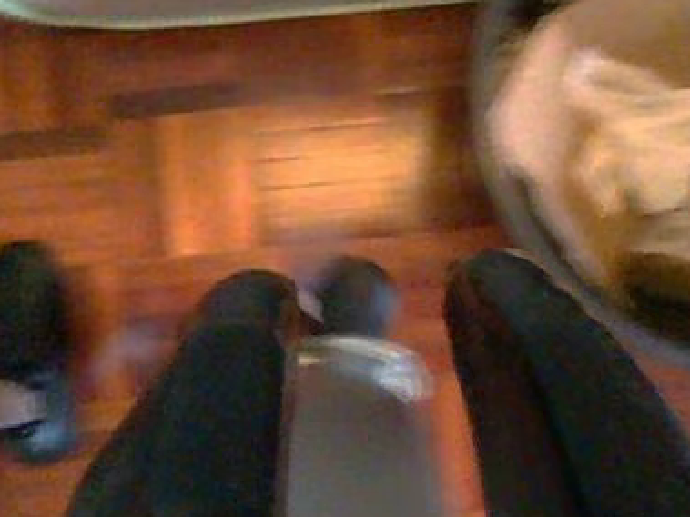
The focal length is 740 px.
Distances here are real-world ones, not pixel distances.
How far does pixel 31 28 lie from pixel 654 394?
0.70 metres

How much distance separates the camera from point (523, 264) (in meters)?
0.09

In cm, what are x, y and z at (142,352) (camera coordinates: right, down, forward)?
(-18.1, 8.4, 66.9)

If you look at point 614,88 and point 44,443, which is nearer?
point 614,88

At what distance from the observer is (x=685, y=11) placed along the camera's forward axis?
41.5 cm

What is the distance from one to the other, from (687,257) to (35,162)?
54.5 cm

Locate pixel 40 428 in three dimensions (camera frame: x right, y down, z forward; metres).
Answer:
(-0.251, 0.140, 0.621)

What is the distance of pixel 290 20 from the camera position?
0.64m

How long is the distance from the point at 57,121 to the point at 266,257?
226mm

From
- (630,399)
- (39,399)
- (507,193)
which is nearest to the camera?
(630,399)

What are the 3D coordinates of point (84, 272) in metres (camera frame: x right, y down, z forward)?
(-0.234, 0.012, 0.672)

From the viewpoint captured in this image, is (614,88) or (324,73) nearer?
(614,88)

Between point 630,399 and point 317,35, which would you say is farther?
point 317,35

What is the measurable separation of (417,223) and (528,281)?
0.56 metres

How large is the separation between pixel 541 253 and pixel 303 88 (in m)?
0.33

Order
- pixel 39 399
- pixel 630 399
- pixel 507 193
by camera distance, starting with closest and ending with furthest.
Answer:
pixel 630 399 → pixel 507 193 → pixel 39 399

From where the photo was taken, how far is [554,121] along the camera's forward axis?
1.467 ft

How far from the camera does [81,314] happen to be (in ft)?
2.22

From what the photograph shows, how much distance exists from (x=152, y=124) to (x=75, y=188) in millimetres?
91

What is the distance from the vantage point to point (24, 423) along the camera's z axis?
60.0 centimetres

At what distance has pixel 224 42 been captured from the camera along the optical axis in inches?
25.49

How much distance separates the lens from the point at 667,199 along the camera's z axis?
17.85 inches

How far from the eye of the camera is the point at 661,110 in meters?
0.45
